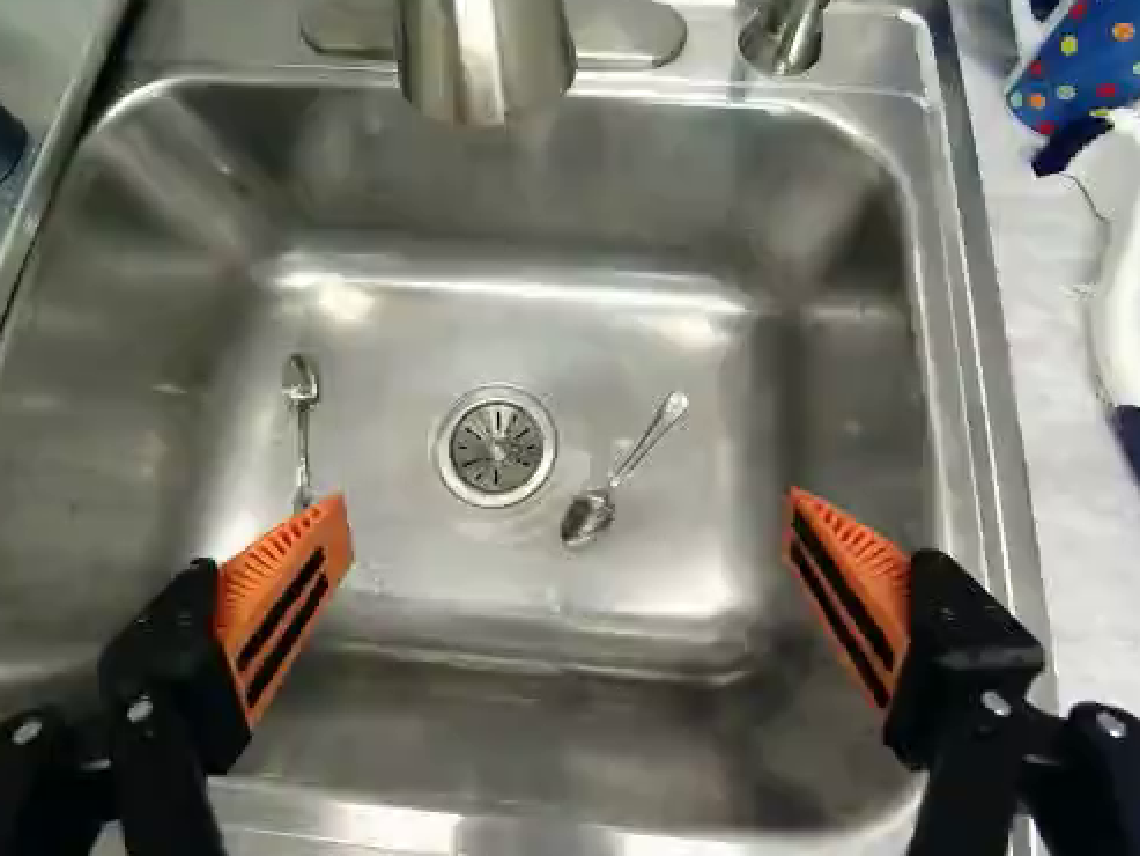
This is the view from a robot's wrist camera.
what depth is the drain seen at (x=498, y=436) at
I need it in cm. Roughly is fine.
52
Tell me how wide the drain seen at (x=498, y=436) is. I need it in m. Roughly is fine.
0.11
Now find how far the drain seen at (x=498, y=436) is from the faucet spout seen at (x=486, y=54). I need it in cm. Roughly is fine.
40
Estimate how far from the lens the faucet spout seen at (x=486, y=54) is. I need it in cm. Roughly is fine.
15
